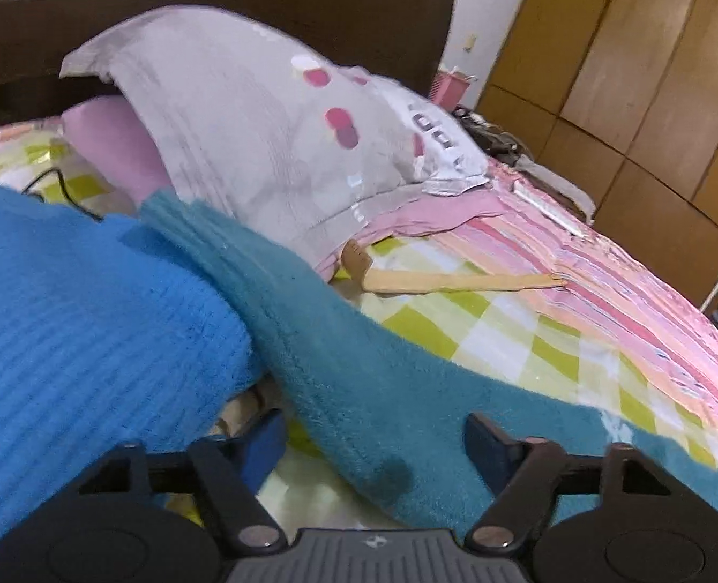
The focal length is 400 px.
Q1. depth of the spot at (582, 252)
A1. 28.3 inches.

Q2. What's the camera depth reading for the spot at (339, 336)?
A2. 8.1 inches.

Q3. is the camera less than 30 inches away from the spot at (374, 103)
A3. Yep.

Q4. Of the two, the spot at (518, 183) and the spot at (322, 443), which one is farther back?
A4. The spot at (518, 183).

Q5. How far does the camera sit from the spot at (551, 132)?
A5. 70.6 inches.

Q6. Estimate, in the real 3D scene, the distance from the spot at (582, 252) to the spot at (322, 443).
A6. 29.3 inches.

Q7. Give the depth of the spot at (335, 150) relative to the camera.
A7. 12.0 inches.

